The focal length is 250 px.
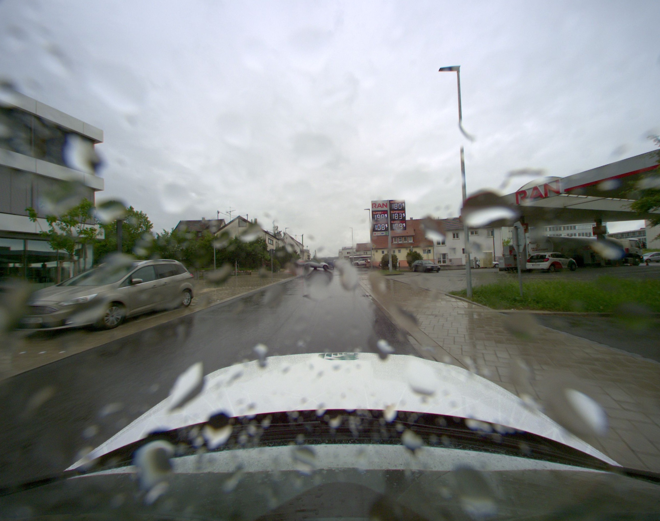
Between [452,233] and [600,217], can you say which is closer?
[600,217]

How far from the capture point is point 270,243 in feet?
156

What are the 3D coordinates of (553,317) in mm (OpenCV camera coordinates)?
(5212, 1383, 5883)

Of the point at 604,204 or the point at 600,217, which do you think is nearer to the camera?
the point at 604,204

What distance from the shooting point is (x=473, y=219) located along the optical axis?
21.9 meters

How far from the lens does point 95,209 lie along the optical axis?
13825 mm

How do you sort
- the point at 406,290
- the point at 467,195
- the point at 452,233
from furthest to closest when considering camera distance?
the point at 452,233
the point at 406,290
the point at 467,195

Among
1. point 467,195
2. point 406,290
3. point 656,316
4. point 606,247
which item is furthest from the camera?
point 606,247

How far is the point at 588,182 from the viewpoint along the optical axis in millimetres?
13007

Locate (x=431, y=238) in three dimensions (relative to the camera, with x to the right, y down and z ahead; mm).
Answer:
(18948, -3968, 48089)

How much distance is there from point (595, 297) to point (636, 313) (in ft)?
2.50

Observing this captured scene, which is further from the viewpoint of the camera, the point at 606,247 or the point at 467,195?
the point at 606,247

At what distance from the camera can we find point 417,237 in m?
48.9

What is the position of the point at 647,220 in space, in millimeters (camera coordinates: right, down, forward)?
(11203, -1360, 8836)

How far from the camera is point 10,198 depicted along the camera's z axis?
652 inches

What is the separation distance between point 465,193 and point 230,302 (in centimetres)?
984

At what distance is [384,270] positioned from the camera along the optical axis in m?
27.1

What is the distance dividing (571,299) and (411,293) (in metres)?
4.99

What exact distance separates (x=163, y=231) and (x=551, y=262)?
47167mm

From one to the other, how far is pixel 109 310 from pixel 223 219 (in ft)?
175

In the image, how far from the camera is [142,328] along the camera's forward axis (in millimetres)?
5948

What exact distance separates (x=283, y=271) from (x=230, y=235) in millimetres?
11033

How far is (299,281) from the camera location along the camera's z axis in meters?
30.6
